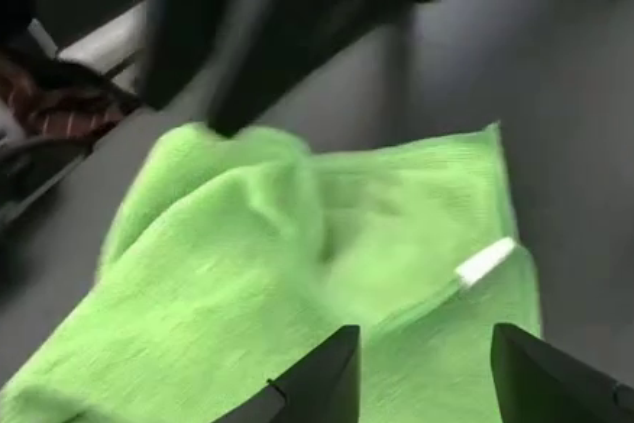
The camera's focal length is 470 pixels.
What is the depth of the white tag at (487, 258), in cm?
21.4
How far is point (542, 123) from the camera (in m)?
0.246
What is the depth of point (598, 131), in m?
0.239
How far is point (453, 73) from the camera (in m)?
0.280
